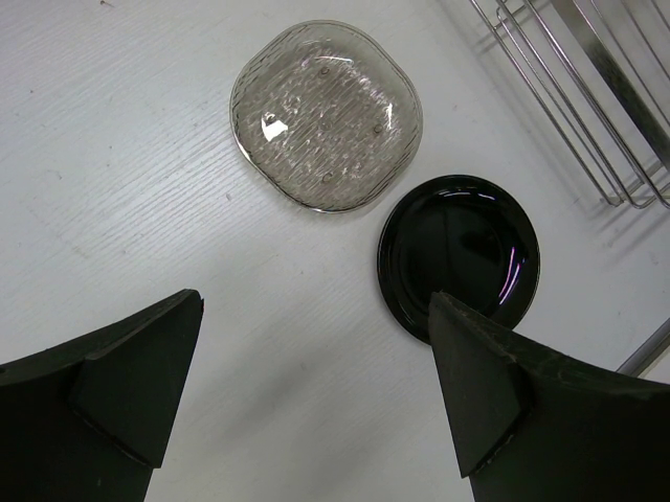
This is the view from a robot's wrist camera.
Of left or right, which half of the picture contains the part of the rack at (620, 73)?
right
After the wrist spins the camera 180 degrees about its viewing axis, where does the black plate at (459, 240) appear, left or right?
left
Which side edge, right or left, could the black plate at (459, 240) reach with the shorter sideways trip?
right
